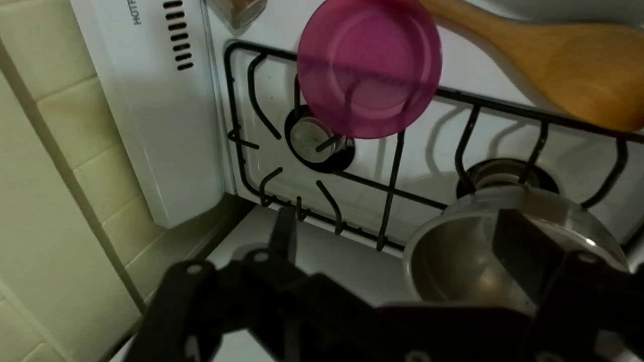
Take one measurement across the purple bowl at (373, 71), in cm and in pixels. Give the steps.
True span ~ 14.3 cm
Edge pixels: (297, 69), (441, 69)
Apparent span = 441 - 297 = 144 px
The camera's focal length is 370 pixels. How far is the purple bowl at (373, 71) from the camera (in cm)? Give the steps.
Depth = focal length * true span / apparent span = 370 * 14.3 / 144 = 36.7 cm
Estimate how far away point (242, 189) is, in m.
0.56
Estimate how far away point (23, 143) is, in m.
0.36
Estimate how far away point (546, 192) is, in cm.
29.2
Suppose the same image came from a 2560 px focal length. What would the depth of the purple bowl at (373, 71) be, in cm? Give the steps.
Depth = focal length * true span / apparent span = 2560 * 14.3 / 144 = 254.2 cm
